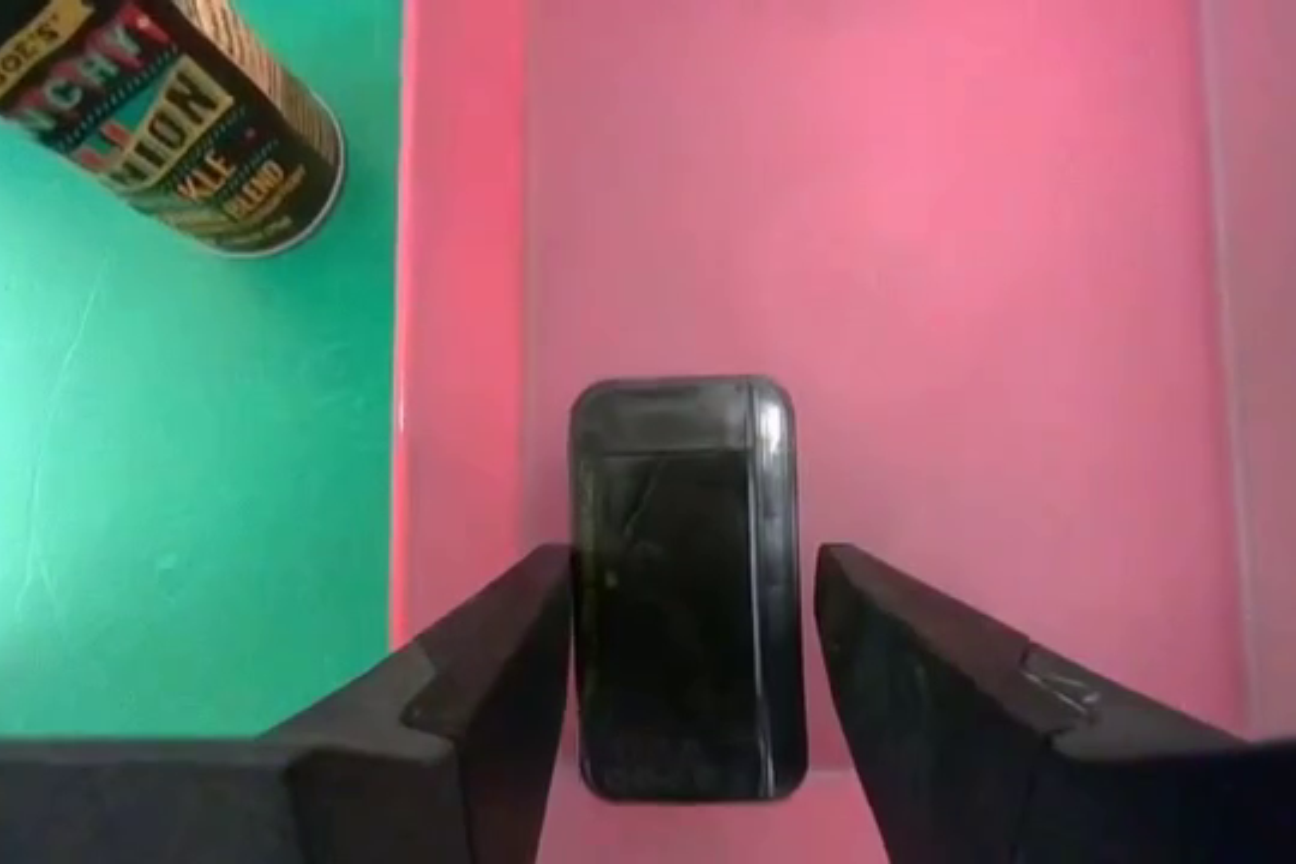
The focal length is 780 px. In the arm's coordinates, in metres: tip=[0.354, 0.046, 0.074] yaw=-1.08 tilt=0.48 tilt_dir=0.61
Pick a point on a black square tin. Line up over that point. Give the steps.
Black square tin: at (682, 589)
Spot straight below the gripper: (698, 575)
Error right in the picture ~ -0.003 m
Error up in the picture ~ -0.001 m
Picture right, in the arm's axes = (cos(yaw), sin(yaw)) = (cos(-1.08), sin(-1.08)) = (0.471, -0.882)
Picture up, in the arm's axes = (-sin(yaw), cos(yaw)) = (0.882, 0.471)
Move = error right * picture right + error up * picture up = -0.003 * (0.471, -0.882) + (-0.001) * (0.882, 0.471) = (-0.002, 0.002) m
New position = tip + move = (0.354, 0.046) + (-0.002, 0.002) = (0.352, 0.048) m
Length of the move = sqrt((-0.002)**2 + 0.002**2) = 0.003 m
Already lined up (within 0.02 m)? 0.003 < 0.02, so yes
